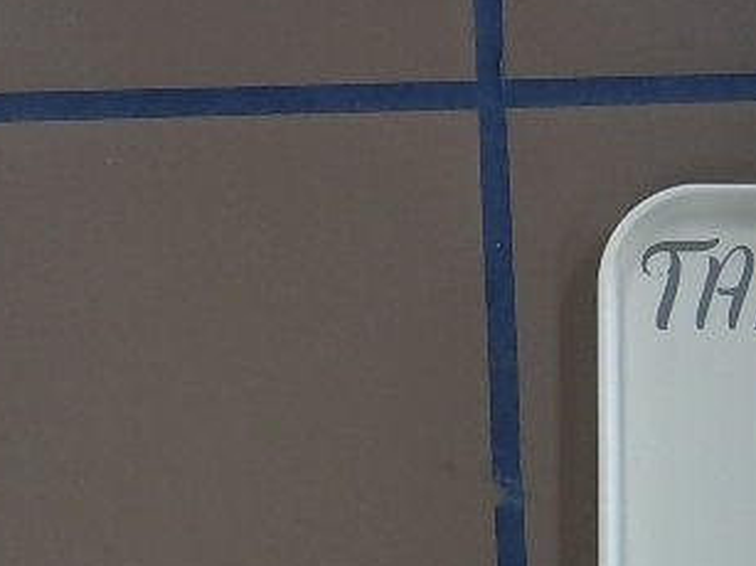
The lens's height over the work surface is 39.0cm.
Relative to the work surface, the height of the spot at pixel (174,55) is 0.0cm.
